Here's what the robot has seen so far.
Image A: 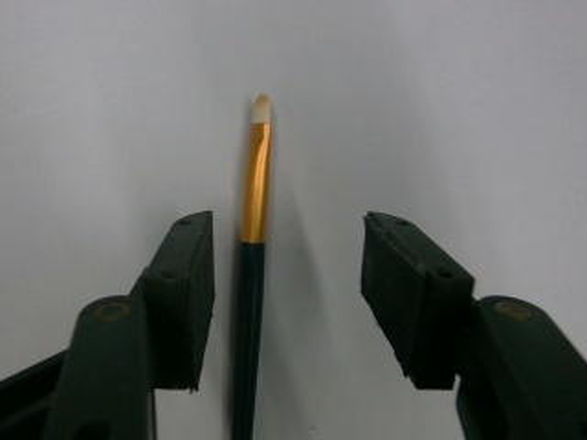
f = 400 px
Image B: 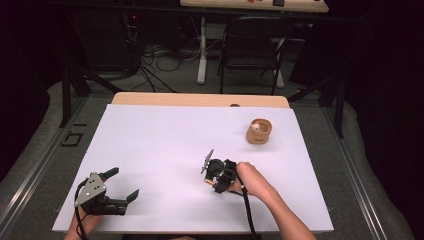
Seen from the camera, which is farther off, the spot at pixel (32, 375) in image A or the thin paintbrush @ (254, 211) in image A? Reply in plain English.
My answer is the thin paintbrush @ (254, 211) in image A.
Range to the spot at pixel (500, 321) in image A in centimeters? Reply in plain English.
I'd say 6.8 centimeters.
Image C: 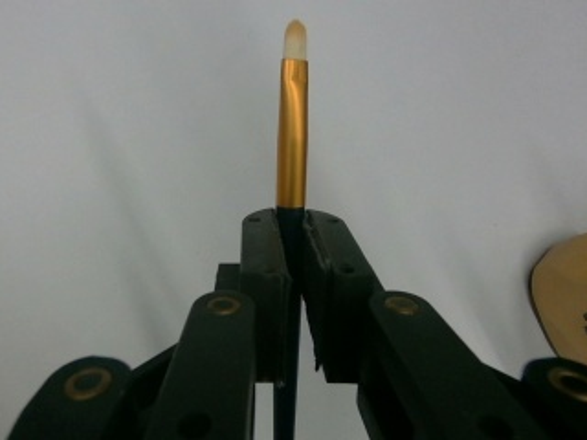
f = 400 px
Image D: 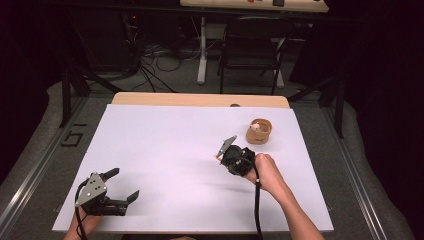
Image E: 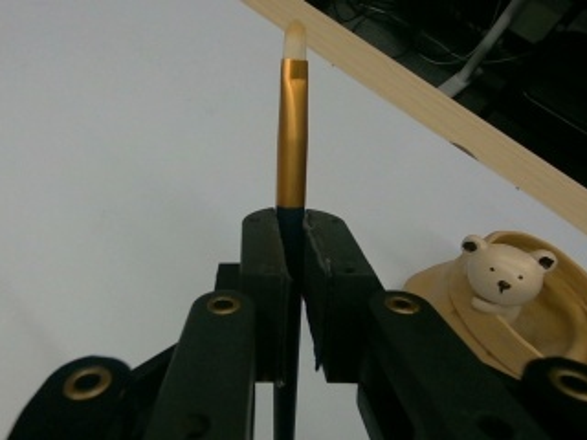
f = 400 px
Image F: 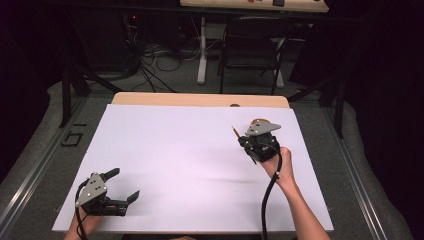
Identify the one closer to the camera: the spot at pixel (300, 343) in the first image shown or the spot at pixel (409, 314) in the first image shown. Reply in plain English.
Should be the spot at pixel (409, 314) in the first image shown.
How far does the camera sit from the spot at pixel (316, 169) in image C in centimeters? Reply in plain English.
Somewhere near 19.8 centimeters.
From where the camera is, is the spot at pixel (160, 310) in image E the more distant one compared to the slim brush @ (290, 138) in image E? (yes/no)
yes
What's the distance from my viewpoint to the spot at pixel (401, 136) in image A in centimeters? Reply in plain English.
13.4 centimeters, roughly.
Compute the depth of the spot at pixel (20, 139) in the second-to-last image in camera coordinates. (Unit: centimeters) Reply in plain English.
Approximately 26.1 centimeters.
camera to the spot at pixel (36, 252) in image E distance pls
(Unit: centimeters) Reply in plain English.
Around 22.3 centimeters.
